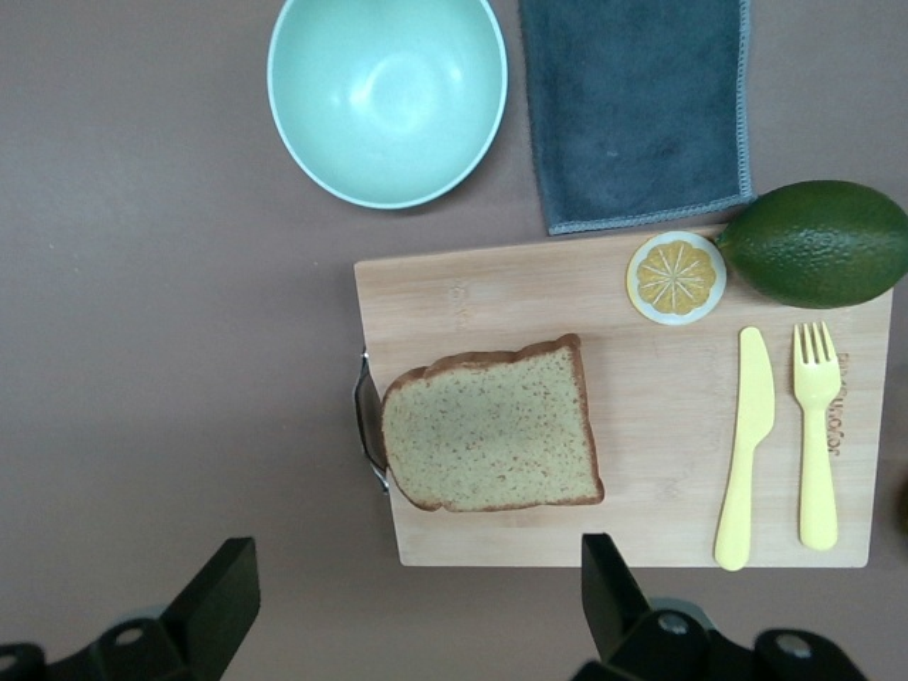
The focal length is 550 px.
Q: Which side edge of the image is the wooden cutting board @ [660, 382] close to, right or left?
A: right
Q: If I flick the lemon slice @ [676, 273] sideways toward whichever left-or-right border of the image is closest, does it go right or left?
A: right
